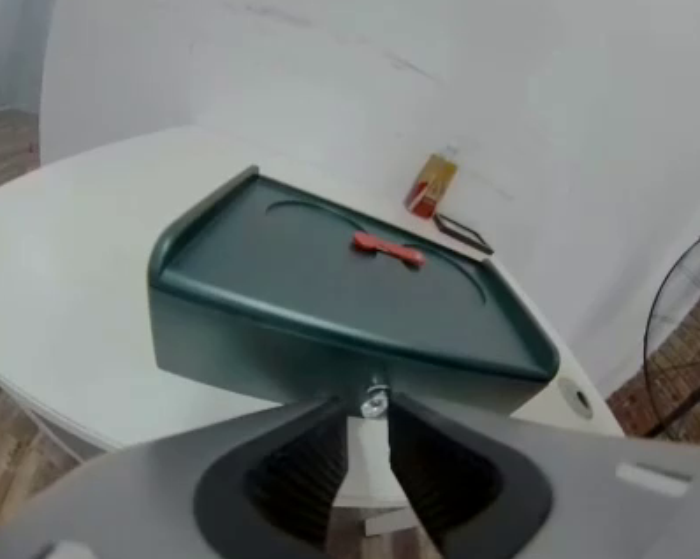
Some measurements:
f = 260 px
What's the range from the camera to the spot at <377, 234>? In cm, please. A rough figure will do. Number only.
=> 22
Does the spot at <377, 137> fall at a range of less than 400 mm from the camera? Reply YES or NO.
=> NO
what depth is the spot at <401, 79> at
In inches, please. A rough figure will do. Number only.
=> 19
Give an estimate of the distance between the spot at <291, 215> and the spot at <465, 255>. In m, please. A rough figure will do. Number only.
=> 0.17
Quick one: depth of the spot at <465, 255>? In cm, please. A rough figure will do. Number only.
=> 25
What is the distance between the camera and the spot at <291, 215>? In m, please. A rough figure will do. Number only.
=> 0.18
